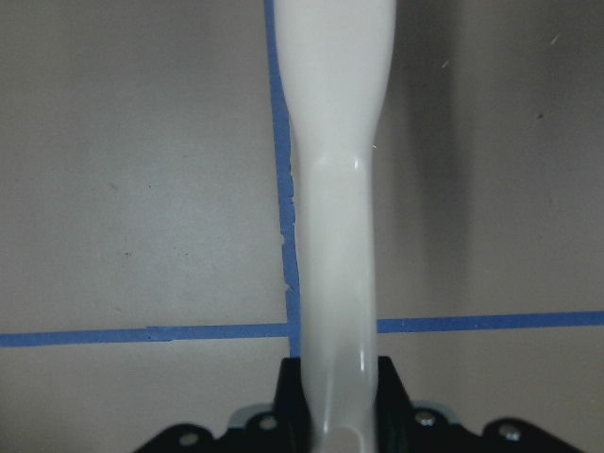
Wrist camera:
which is deeper the spot at (482, 112) or the spot at (373, 285)
1. the spot at (373, 285)
2. the spot at (482, 112)

2

Estimate the distance between the camera and the spot at (371, 20).
1. 2 centimeters
2. 7 centimeters
3. 4 centimeters
4. 13 centimeters

4

i need the depth for the spot at (167, 97)
1. 14 centimeters
2. 48 centimeters
3. 26 centimeters

3

